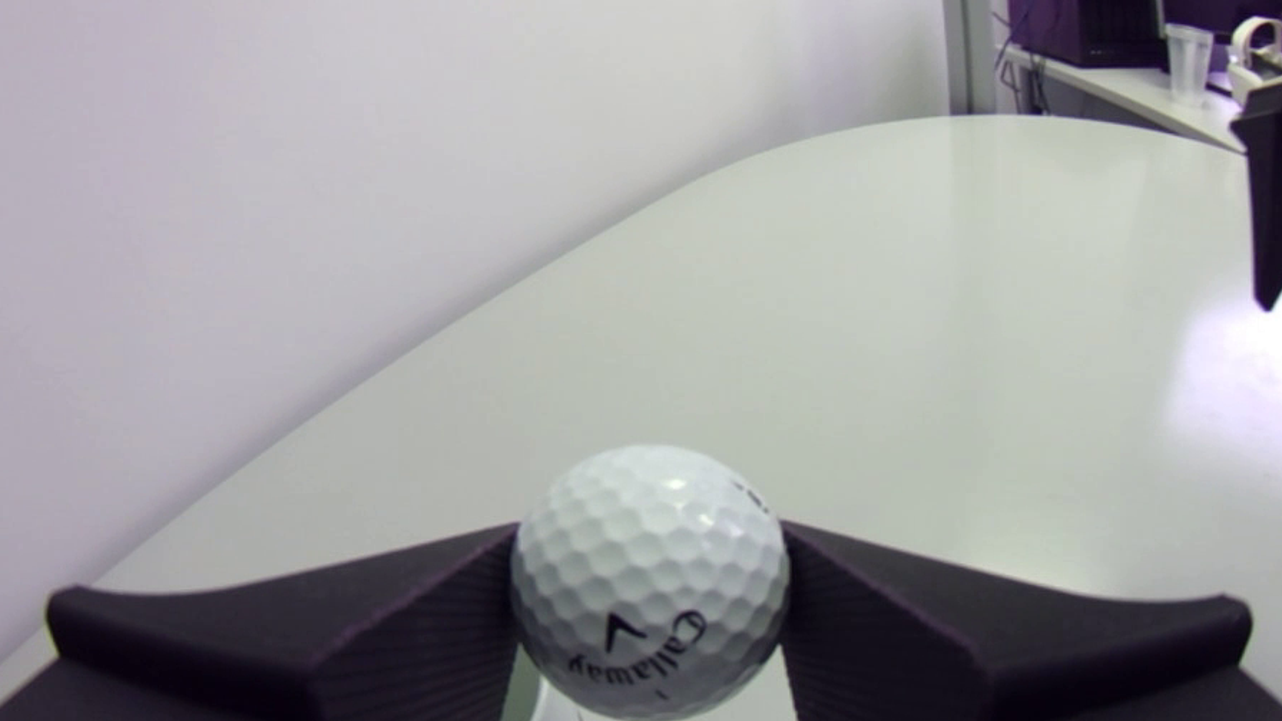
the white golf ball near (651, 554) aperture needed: 4.7 cm.
